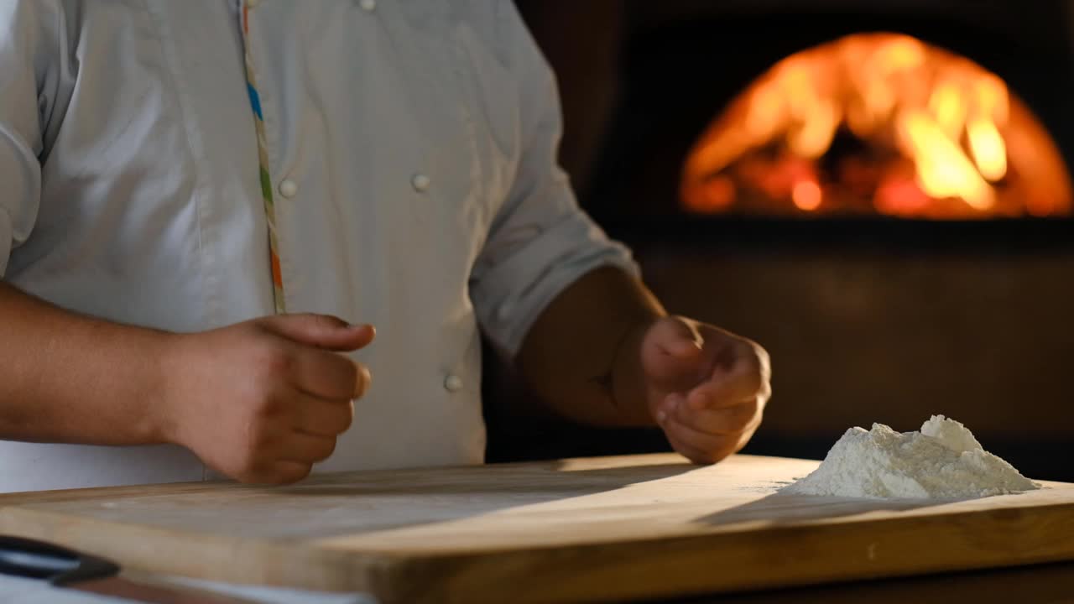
### How far does the pile of white flour extend at its longest?
14.5 cm.

### How far away does the pile of white flour sit from the point where this was shot?
117.9 cm.

